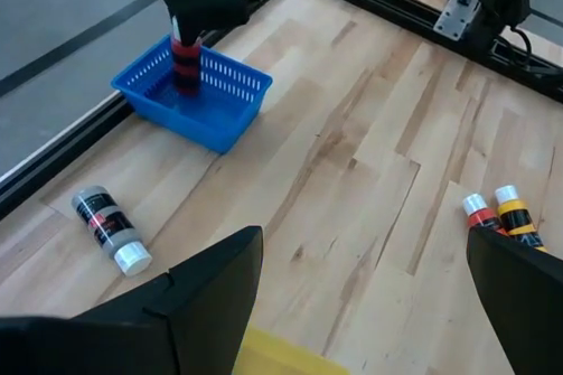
If motion from the grey paint bottle at (97, 208)'s position to the red paint bottle at (482, 217)'s position continued one more equal step, would it end up to the left or right of the red paint bottle at (482, 217)? right
If the picture were rotated 90 degrees clockwise, would the red paint bottle at (482, 217) appear below or above the grey paint bottle at (97, 208)? below
